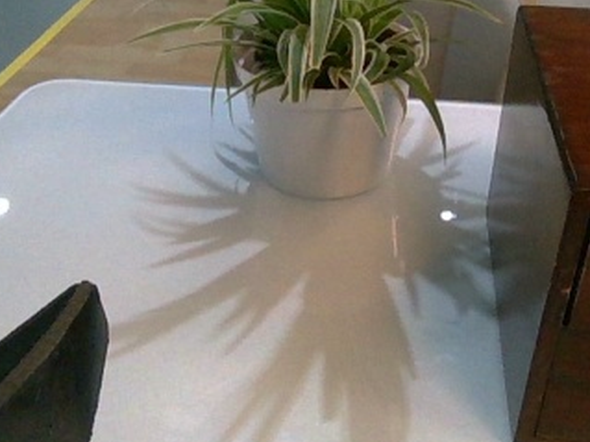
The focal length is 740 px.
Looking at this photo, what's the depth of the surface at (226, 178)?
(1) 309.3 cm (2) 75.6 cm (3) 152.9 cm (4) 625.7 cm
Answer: 2
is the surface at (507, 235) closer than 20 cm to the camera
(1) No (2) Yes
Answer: 1
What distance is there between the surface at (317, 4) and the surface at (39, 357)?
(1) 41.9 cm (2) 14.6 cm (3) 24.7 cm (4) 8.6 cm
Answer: 1
